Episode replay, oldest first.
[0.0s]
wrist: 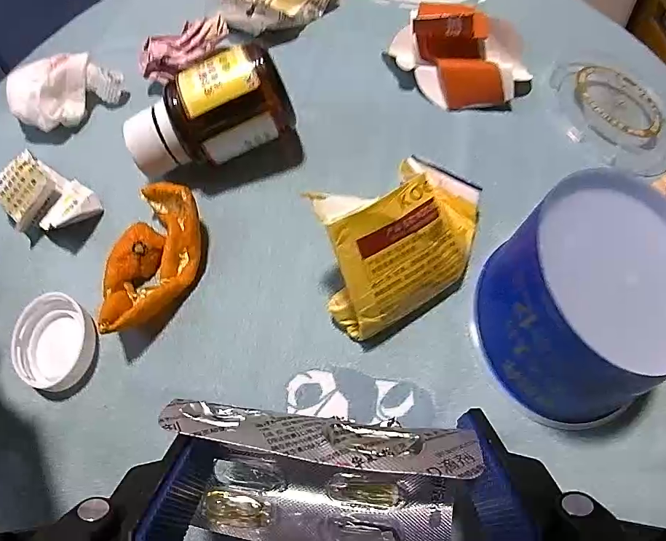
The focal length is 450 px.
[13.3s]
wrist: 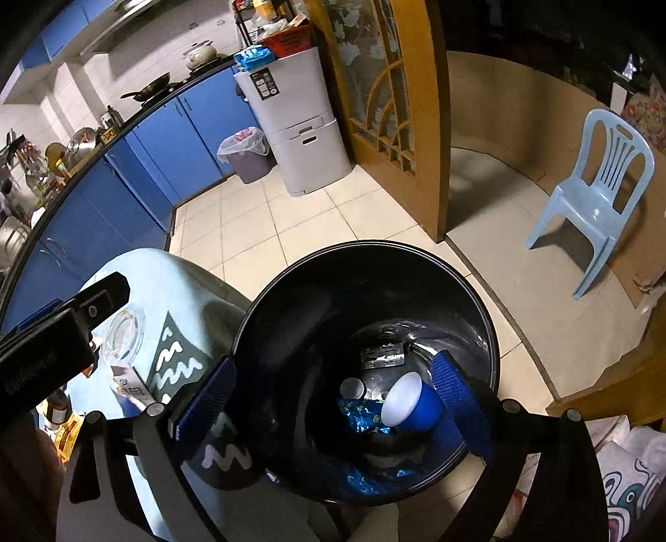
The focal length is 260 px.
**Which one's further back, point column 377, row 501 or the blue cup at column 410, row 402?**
The blue cup at column 410, row 402.

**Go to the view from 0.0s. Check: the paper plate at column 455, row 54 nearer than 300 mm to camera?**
Yes.

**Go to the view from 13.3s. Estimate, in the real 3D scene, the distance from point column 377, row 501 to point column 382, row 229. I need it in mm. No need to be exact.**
959 mm.

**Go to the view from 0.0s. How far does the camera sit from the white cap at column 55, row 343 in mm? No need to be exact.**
164 mm.

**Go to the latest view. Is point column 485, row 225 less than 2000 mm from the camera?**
Yes.

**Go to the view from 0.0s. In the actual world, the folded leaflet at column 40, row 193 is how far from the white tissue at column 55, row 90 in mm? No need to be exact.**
67 mm.

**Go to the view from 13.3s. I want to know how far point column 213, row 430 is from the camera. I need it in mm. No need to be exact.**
145 mm.

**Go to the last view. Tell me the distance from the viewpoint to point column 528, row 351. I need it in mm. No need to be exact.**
577 mm.

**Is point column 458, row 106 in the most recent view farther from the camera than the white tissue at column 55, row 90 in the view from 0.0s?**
Yes.

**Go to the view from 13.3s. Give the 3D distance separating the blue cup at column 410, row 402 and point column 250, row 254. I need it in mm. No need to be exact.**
968 mm.

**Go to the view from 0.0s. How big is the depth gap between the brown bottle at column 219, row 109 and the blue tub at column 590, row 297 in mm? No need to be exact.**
53 mm.

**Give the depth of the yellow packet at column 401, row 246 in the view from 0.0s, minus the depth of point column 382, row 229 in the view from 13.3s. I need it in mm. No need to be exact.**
-845 mm.

